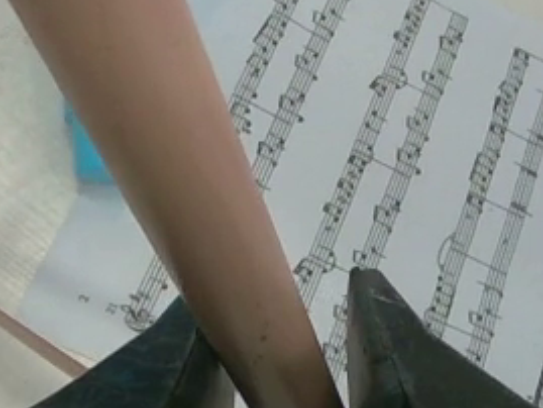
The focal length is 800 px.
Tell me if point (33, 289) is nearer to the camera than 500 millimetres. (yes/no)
Yes
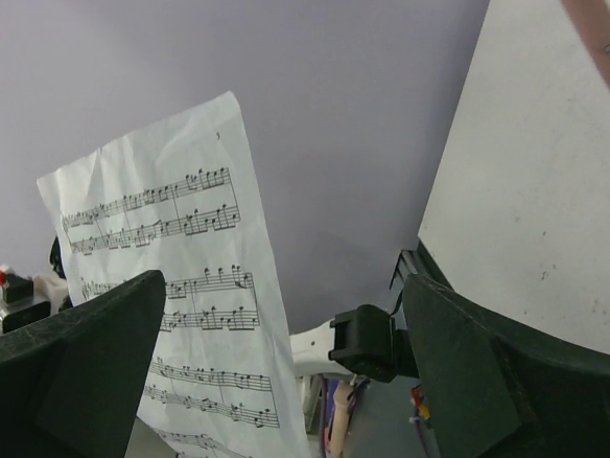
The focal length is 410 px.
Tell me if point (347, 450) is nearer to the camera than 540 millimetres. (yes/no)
No
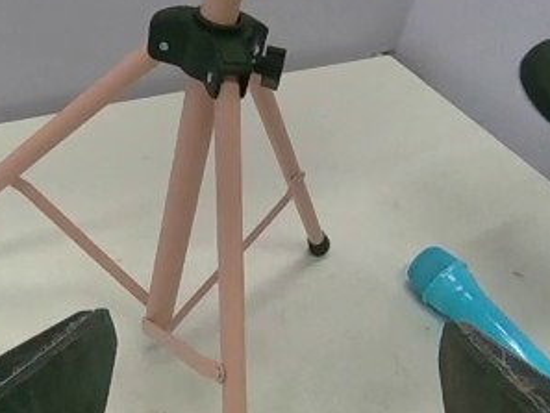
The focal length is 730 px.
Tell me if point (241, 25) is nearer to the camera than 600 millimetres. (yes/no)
Yes
